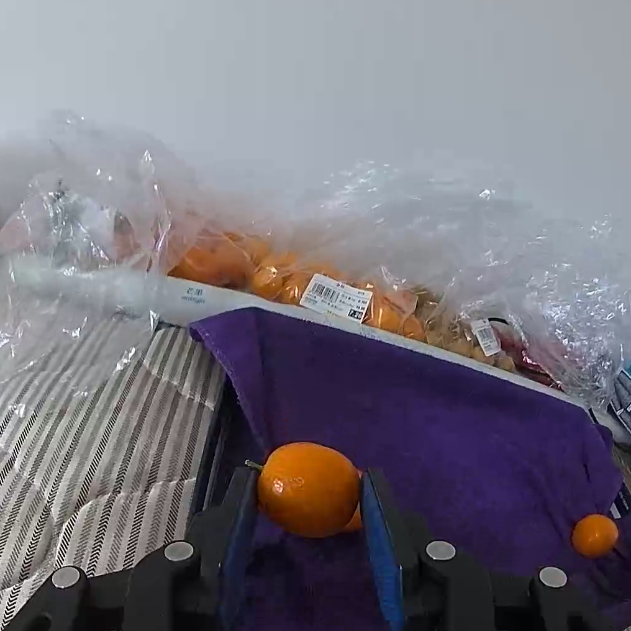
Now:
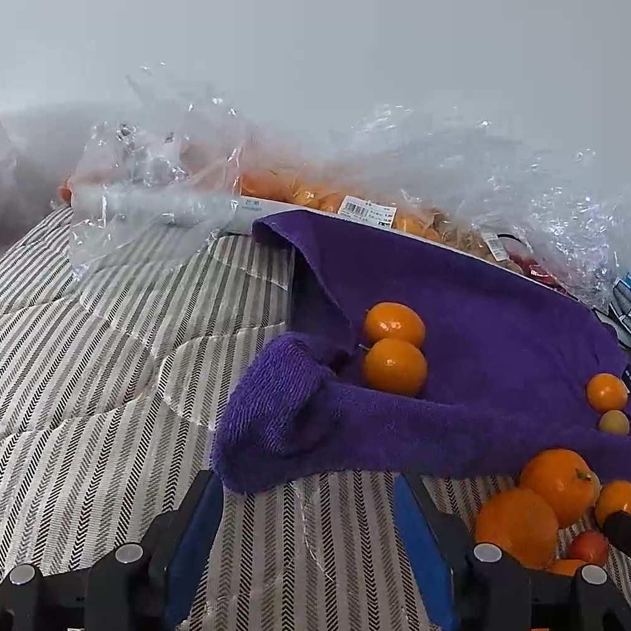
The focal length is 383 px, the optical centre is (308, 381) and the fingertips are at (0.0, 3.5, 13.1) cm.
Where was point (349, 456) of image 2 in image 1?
out of view
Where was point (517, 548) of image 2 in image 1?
out of view
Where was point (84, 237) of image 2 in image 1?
out of view
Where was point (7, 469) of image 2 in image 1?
out of view
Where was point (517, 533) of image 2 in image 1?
out of view
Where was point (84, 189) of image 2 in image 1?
out of view
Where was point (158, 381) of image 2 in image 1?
[55, 555]
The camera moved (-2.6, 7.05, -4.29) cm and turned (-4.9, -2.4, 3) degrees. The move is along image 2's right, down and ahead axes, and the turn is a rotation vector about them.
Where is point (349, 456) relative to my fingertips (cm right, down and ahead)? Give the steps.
Match in image 1: out of view, so can't triangulate
Depth ~ 16.2 cm
Right of the camera = (x - centre x) * depth / focal length = (349 - 308) * 16.2 / 383 = 1.7 cm
Down from the camera = (y - centre y) * depth / focal length = (456 - 381) * 16.2 / 383 = 3.2 cm
Offset = (right, down, depth) - fingertips = (1.7, 3.2, 16.2) - (0.0, 3.5, 13.1) = (1.7, -0.3, 3.1) cm
Between the fingers? no
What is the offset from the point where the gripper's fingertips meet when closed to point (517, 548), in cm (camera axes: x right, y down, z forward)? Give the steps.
Match in image 1: out of view, so can't triangulate
Depth ~ 12.5 cm
Right of the camera ~ 8.3 cm
Down from the camera ~ 6.6 cm
Offset = (right, down, depth) - fingertips = (8.3, 6.6, 12.5) - (0.0, 3.5, 13.1) = (8.3, 3.1, -0.6) cm
Between the fingers? no
